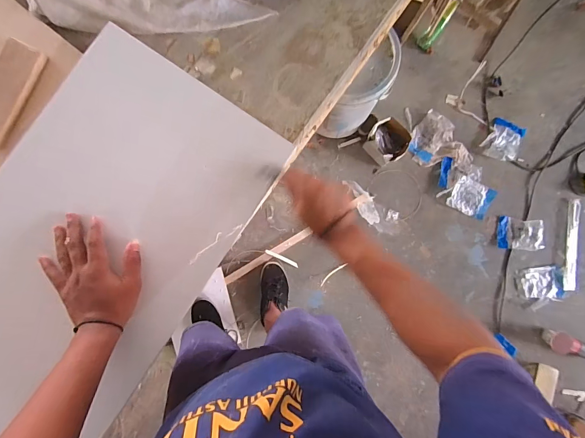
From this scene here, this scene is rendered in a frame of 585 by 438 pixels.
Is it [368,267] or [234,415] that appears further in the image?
[368,267]

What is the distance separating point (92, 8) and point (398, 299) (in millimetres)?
604

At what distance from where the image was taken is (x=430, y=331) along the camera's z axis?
14.90 inches

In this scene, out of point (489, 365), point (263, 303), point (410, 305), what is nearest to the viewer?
point (489, 365)

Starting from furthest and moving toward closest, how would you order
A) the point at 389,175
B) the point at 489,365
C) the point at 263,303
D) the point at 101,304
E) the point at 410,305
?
the point at 389,175 > the point at 263,303 > the point at 101,304 > the point at 410,305 > the point at 489,365

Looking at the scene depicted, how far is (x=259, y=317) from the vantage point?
4.230ft

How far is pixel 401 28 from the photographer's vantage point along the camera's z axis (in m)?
1.29

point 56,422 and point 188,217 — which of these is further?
point 188,217

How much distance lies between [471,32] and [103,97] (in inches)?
60.72

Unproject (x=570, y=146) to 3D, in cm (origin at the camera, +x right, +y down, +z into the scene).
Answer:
(119.1, -31.2, 138.6)

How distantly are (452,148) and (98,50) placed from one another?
1305 millimetres

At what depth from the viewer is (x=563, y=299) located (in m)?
1.37

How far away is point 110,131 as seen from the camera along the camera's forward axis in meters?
0.49

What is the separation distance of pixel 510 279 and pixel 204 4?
1470 millimetres

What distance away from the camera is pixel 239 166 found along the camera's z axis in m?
0.47

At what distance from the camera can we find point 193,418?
13.25 inches

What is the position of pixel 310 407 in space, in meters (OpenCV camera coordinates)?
(0.020, 0.205, 0.358)

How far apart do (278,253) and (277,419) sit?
3.234 feet

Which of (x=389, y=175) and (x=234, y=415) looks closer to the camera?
(x=234, y=415)

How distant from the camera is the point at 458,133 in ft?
4.67

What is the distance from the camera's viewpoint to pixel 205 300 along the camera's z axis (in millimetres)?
1232

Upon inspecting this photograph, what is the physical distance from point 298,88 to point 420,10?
39.49 inches

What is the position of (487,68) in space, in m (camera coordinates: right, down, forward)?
(0.840, -0.650, 1.405)
